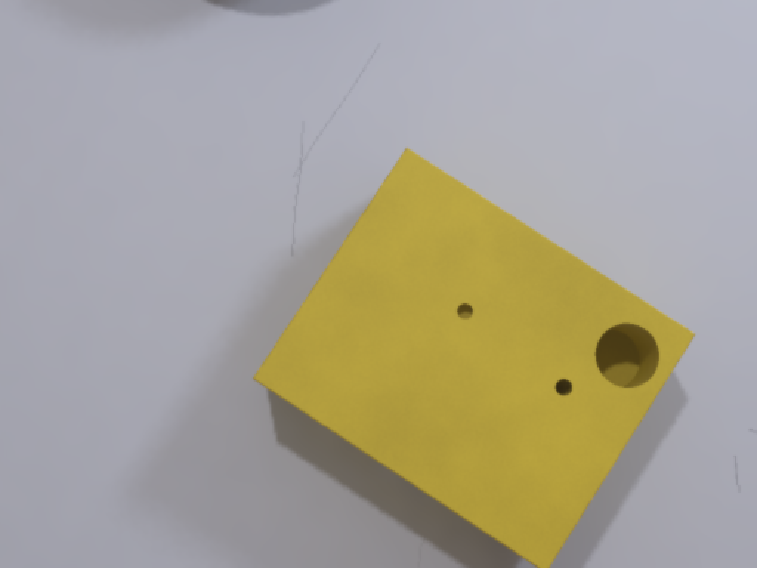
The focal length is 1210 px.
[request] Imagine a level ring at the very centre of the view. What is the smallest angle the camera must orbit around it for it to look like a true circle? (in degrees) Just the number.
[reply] 6
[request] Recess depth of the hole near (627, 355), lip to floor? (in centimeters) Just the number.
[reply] 3.1
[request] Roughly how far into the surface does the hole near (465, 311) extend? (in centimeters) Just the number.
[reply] 0.6
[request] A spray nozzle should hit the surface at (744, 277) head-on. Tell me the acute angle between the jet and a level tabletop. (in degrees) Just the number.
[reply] 90
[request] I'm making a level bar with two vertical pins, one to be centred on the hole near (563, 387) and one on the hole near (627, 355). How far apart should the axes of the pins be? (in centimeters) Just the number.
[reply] 2.5
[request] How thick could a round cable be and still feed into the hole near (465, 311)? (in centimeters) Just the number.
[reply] 0.6
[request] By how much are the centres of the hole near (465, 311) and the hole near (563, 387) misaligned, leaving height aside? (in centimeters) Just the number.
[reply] 4.4
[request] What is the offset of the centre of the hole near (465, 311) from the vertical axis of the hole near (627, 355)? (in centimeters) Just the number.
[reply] 5.9
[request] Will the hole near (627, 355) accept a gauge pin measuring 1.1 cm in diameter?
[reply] yes
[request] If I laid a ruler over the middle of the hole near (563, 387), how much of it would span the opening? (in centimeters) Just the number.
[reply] 0.6
